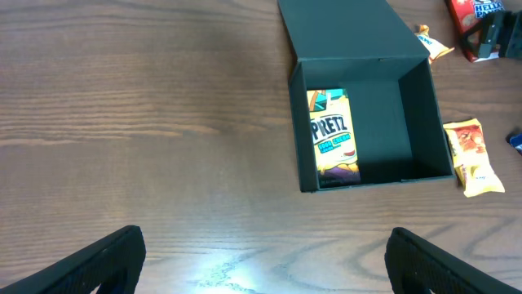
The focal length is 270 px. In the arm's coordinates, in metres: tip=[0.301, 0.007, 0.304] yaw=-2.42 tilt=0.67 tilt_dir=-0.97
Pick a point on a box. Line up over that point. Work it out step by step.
Box: at (361, 54)
Spot straight below the gripper: (241, 212)
Error right in the picture ≈ 0.164 m
Error up in the picture ≈ 0.226 m
Picture right, in the arm's axes = (cos(yaw), sin(yaw)) = (cos(-2.42), sin(-2.42)) = (-0.751, -0.661)
Picture up, in the arm's axes = (-sin(yaw), cos(yaw)) = (0.661, -0.751)
Move = error right × picture right + error up × picture up = 0.164 × (-0.751, -0.661) + 0.226 × (0.661, -0.751) = (0.026, -0.278) m
Goal = tip + move = (0.301, 0.007) + (0.026, -0.278) = (0.327, -0.271) m
Length of the move = √(0.026² + (-0.278)²) = 0.279 m
Lined up before moving (within 0.02 m)? 0.279 ≥ 0.02, so no
